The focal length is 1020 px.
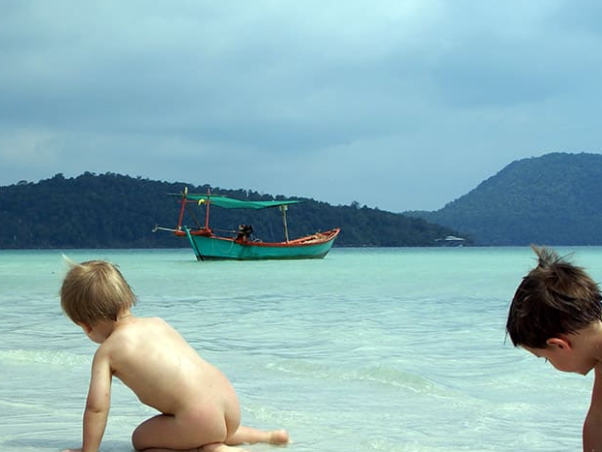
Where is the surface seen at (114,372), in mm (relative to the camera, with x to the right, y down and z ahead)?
(-879, 689, 4758)

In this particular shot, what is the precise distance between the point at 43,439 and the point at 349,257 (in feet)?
235

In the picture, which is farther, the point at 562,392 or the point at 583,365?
the point at 562,392

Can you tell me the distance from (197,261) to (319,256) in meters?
8.47

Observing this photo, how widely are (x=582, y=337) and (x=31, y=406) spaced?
382cm

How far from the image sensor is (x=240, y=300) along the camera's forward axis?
66.3 feet

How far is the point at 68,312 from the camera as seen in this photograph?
482cm

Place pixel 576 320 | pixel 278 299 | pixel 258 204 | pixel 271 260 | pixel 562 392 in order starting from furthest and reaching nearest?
pixel 271 260, pixel 258 204, pixel 278 299, pixel 562 392, pixel 576 320

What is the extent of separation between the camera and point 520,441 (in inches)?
216

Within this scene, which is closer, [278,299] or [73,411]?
[73,411]

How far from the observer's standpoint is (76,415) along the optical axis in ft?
20.0

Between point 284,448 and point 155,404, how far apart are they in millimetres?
705

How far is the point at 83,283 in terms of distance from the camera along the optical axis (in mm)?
4716

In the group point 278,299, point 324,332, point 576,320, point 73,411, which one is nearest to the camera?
point 576,320

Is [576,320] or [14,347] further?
[14,347]

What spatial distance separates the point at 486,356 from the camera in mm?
9732

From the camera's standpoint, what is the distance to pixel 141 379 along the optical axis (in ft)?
15.5

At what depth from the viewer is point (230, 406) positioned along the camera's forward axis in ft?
16.1

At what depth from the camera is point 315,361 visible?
9126mm

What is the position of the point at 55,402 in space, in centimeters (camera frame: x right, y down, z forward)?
(-162, 116, 661)

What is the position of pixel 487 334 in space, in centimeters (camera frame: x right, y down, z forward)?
(215, 126, 1211)

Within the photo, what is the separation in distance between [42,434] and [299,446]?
1.40m

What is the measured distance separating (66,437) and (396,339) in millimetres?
6529
